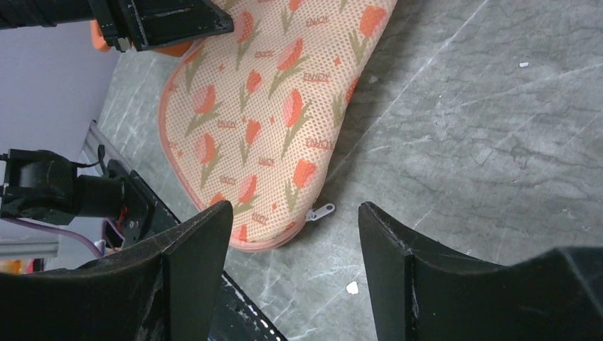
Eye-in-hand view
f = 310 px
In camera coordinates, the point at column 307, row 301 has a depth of 248 millimeters.
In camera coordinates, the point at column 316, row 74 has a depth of 232 millimeters.
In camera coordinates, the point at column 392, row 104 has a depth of 229 millimeters.
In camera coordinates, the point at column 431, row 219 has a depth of 198 millimeters.
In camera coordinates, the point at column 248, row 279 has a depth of 295 millimeters.
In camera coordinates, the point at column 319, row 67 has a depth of 231 millimeters.
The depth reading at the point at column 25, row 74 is 574 millimeters.
